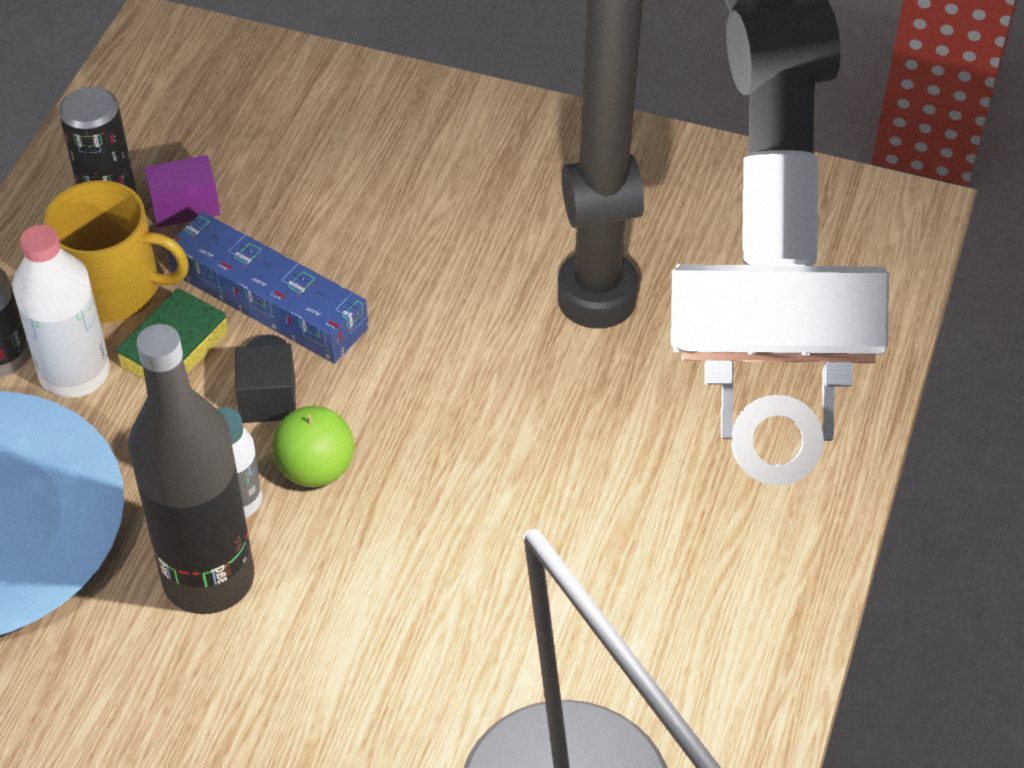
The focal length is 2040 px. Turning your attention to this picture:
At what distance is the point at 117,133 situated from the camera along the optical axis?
72.18 inches

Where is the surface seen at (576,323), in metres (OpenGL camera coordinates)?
(0.058, 0.054, -1.831)

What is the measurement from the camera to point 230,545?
5.226 ft

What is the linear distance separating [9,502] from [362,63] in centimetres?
60.5

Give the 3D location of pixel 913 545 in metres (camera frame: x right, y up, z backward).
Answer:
(0.483, -0.194, -2.455)

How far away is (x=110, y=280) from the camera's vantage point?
5.892 feet

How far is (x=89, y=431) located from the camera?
68.57 inches

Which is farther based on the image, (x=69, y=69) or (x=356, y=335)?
(x=69, y=69)

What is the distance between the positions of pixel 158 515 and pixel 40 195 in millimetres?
511

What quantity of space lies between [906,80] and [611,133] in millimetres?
1167

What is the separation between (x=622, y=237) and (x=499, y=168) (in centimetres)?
22.9

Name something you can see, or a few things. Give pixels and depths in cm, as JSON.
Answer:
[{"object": "bottle", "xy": [59, 316], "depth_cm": 170.1}, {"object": "block", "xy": [264, 382], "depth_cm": 173.4}]

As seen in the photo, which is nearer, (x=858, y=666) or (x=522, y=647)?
(x=522, y=647)

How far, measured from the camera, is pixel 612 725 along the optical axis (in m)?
1.564

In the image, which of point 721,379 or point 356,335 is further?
point 356,335

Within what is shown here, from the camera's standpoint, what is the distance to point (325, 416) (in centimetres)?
169.5

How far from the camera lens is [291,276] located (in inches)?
71.55

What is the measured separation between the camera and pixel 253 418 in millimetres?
1762
